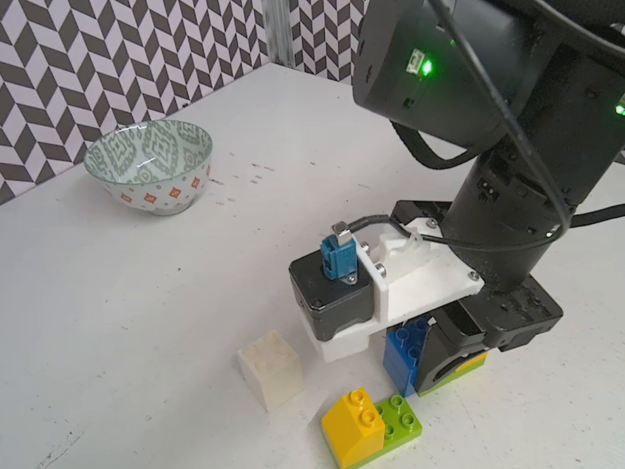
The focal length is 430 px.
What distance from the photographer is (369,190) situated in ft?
1.61

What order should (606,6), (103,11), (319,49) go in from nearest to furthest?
(606,6) → (103,11) → (319,49)

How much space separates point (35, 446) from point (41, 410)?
0.03 m

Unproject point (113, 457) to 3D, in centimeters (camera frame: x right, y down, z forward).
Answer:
(-12.9, 13.7, 27.5)

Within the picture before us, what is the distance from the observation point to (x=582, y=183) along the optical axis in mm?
190

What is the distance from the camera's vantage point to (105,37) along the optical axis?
1.839 feet

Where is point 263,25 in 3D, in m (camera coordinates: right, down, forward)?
(-0.071, -0.314, 0.782)

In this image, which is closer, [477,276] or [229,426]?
[477,276]

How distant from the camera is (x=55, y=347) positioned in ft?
1.13

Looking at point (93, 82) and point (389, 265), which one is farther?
point (93, 82)

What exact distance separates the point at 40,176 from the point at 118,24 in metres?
0.19

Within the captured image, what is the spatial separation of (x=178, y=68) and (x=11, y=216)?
29.0cm

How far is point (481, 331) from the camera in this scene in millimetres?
211

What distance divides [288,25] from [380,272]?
712 mm

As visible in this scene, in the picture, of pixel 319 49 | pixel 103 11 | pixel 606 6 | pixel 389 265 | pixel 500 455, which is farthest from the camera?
pixel 319 49

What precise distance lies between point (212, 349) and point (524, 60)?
275 mm

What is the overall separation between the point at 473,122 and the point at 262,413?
0.726 ft

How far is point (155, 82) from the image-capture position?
2.055 feet

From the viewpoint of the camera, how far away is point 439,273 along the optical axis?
21.4 centimetres

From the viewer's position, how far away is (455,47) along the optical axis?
0.16m

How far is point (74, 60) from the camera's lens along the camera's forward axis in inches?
21.12

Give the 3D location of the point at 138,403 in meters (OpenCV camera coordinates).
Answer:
(-0.122, 0.114, 0.304)

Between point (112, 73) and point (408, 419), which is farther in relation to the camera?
point (112, 73)
